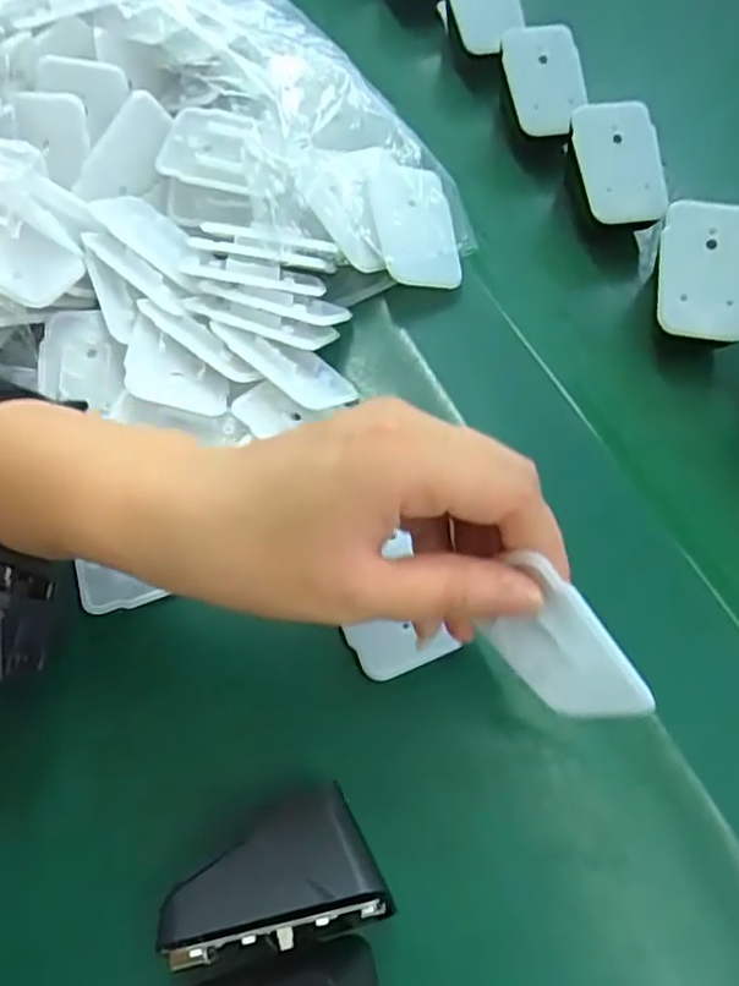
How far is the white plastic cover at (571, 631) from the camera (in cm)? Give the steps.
Endpoints: (508, 555), (651, 714)
True size ≈ 6.7 cm
Size in the image = sqrt((651 - 508)^2 + (714 - 555)^2) = 214 px
Focal length ≈ 710 px
Depth = focal length * true size / size in the image = 710 * 6.7 / 214 = 22.2 cm
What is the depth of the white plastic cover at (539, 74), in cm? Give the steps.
Endpoints: (545, 25), (545, 138)
True size ≈ 6.4 cm
Size in the image = 138 - 25 = 113 px
Depth = focal length * true size / size in the image = 710 * 6.4 / 113 = 40.2 cm
